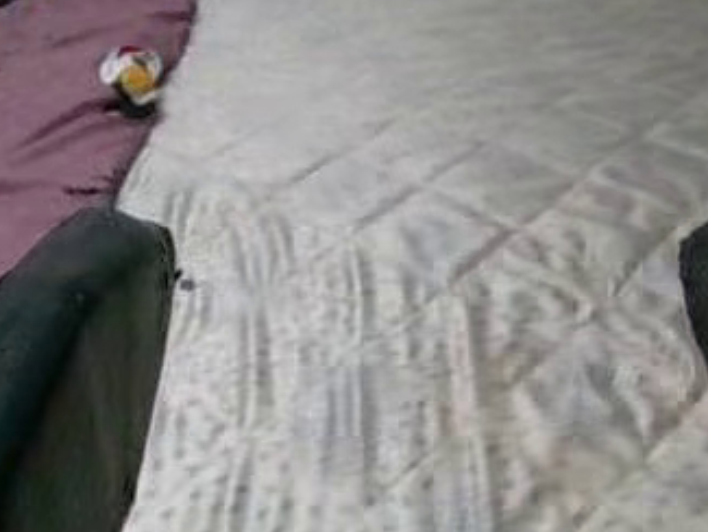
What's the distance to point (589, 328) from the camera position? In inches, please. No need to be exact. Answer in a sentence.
Along the camera's viewing axis, point (589, 328) is 24 in out.

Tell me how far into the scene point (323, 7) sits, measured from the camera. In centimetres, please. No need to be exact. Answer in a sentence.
The distance between the lens and point (323, 7) is 107 cm.

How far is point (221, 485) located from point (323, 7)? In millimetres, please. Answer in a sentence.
The estimated distance from point (323, 7) to point (221, 485) is 692 mm.

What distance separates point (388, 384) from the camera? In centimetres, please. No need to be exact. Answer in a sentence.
The depth of point (388, 384) is 59 cm.

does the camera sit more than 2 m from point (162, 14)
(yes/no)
No

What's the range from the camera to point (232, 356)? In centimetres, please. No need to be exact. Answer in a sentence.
In camera coordinates, point (232, 356) has a depth of 62 cm.

